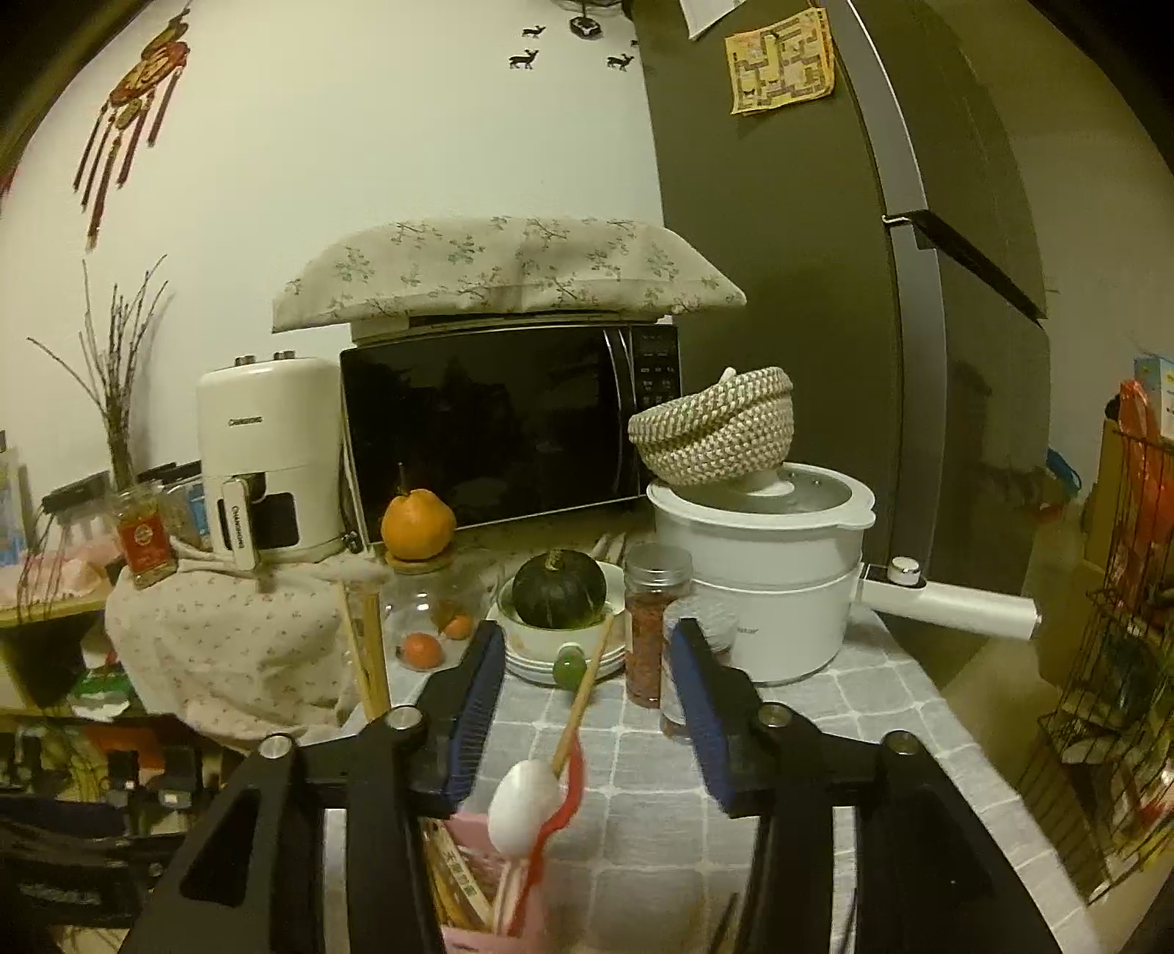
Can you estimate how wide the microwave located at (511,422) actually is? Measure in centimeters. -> 23.8cm
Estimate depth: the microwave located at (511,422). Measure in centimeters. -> 53.6cm
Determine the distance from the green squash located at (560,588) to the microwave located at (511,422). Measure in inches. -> 8.6in
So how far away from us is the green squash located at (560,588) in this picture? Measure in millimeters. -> 441mm
